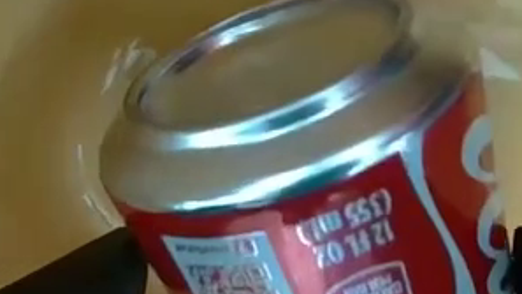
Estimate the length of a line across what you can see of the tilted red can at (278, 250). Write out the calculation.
Real size ≈ 5.7 cm
Endpoints: (155, 269), (501, 217)
Size in the image = sqrt((501 - 155)^2 + (269 - 217)^2) = 350 px
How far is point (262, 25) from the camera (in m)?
0.105
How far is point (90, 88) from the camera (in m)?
0.123
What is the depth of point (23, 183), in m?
0.127
